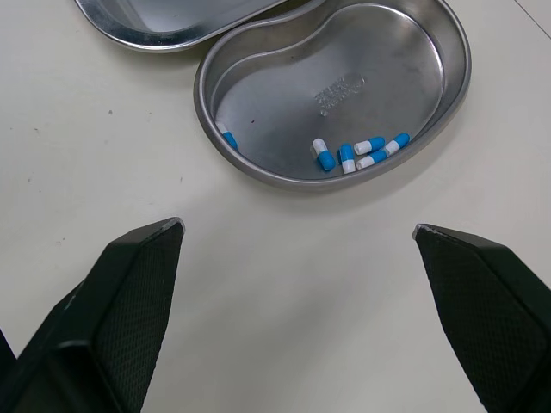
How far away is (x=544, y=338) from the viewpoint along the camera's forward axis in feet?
0.181

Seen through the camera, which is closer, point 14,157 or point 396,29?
point 14,157

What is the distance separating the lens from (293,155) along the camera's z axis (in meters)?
0.200

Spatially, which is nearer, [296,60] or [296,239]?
[296,239]

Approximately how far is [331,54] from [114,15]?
13.4 cm

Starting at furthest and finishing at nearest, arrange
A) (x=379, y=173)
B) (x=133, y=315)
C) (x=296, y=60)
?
(x=296, y=60) > (x=379, y=173) > (x=133, y=315)

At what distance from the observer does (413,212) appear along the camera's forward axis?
197 millimetres

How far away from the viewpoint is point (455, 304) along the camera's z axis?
8.0 cm

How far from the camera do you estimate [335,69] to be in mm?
217

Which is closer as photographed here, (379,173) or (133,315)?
(133,315)

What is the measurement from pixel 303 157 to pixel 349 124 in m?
0.039

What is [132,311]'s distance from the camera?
6.5 centimetres

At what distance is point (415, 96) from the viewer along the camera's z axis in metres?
0.218

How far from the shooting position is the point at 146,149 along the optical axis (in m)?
0.193

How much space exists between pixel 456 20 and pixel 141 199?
22.1cm

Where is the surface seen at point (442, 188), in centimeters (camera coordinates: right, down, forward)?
(10.2, -1.2, 20.3)

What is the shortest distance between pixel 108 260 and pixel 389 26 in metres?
0.235

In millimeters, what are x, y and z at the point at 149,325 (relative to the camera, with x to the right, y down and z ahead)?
(-28, 26, 73)

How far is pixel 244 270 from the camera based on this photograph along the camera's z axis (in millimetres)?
180

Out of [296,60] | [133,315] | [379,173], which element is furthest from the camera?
[296,60]

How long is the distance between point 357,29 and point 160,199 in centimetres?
16.9

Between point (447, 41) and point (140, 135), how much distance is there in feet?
0.657

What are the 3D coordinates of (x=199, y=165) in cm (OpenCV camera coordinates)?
(-4.4, -2.5, 19.4)
